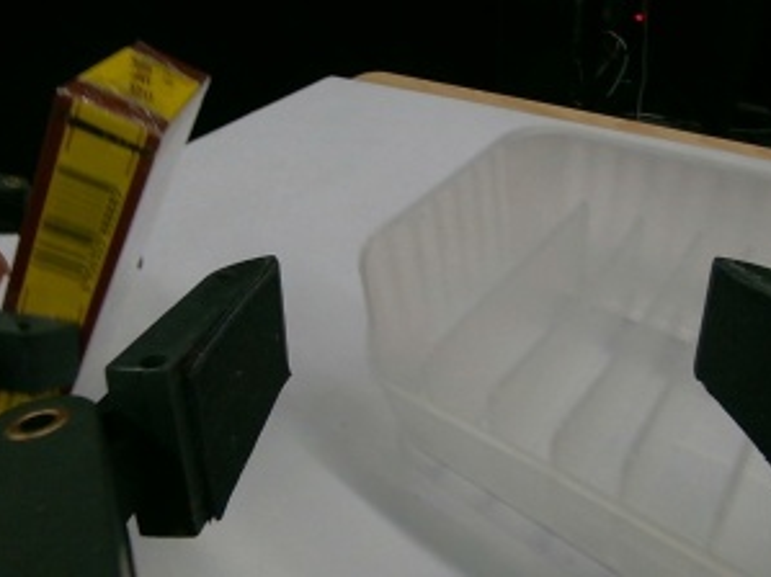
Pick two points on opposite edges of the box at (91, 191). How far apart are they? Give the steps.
Real size ≈ 8.1 cm
Edges: (44, 312), (149, 48)
Size in pixels = √((149 − 44)² + (312 − 48)²) = 284 px
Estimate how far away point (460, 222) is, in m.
0.25
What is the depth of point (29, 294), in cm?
15.0
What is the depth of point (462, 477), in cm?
22.7
